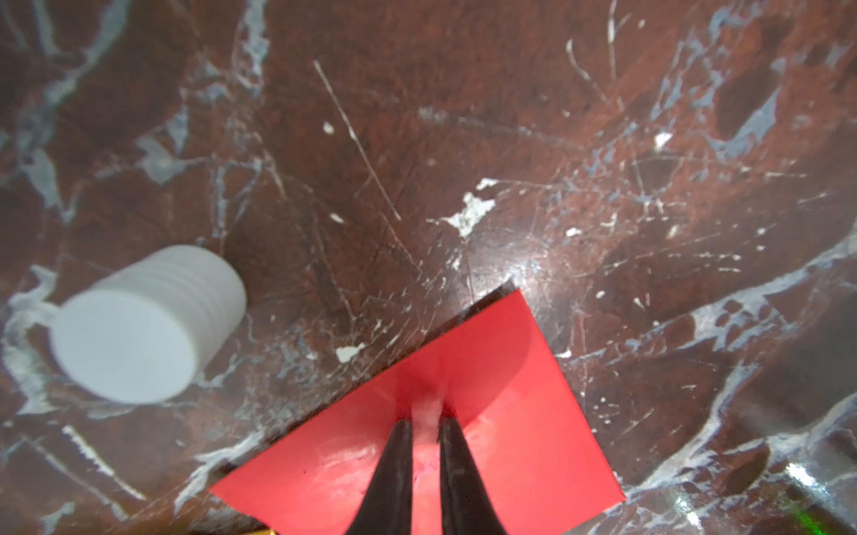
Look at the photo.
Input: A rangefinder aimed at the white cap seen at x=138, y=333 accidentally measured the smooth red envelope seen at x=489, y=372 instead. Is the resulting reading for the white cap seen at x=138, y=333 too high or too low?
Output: Too high
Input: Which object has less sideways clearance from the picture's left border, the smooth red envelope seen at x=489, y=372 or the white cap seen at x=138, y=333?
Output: The white cap
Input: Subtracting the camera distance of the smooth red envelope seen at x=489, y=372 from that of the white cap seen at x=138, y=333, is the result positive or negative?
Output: Negative
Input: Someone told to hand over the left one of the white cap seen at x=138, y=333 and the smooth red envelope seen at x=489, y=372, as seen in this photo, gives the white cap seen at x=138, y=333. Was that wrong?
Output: No
